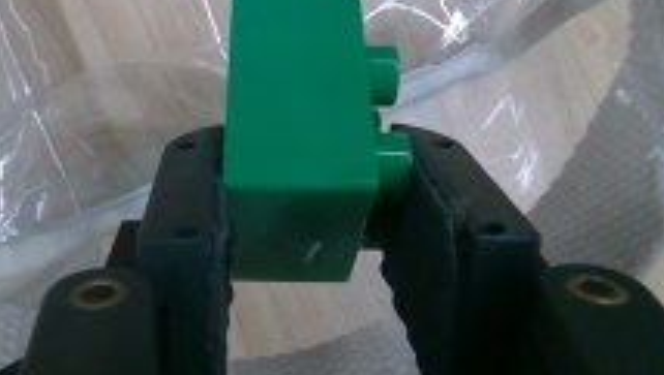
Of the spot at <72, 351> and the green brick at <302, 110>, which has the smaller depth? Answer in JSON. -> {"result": "spot at <72, 351>"}
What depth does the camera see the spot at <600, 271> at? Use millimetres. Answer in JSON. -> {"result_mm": 76}
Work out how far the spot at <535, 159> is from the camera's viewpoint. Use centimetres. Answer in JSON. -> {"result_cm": 26.9}
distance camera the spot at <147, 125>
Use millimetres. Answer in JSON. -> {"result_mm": 223}
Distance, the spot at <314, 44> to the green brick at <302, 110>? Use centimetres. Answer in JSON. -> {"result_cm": 1.1}
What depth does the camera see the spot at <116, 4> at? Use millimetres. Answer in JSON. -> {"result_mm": 217}
